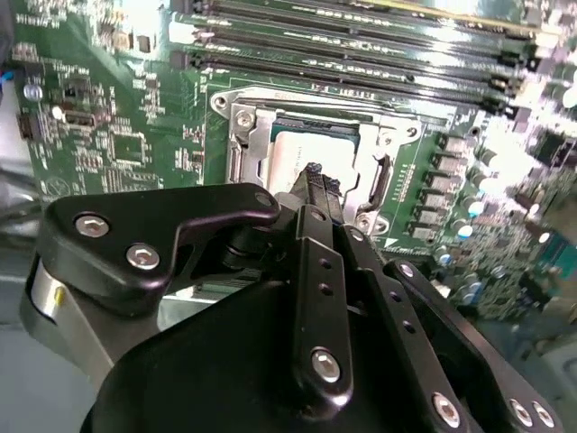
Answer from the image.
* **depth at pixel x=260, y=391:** 6.1 cm
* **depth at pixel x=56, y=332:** 7.6 cm
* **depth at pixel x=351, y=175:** 18.1 cm
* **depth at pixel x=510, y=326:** 24.3 cm
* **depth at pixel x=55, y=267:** 7.0 cm
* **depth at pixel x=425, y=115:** 17.2 cm
